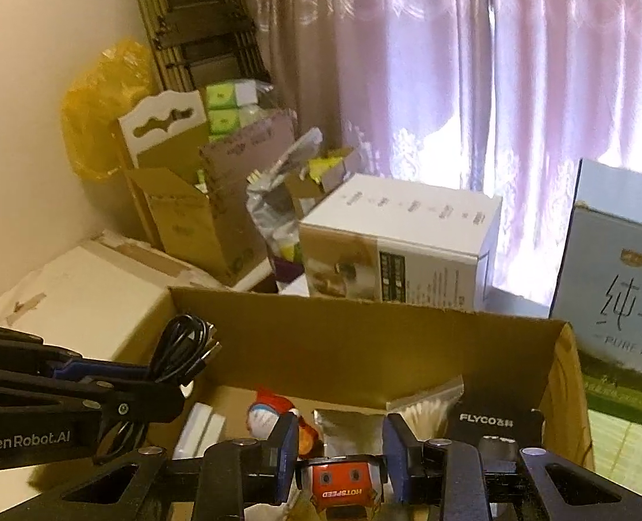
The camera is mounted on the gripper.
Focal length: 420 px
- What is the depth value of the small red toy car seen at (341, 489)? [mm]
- 110 millimeters, roughly.
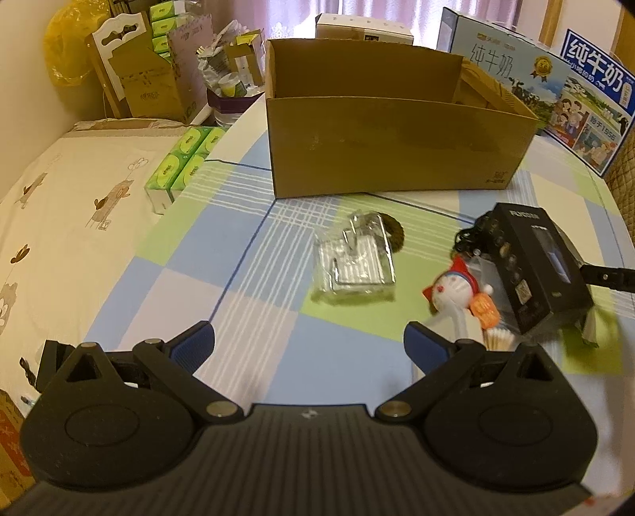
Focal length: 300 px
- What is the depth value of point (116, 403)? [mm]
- 53 millimeters, roughly.
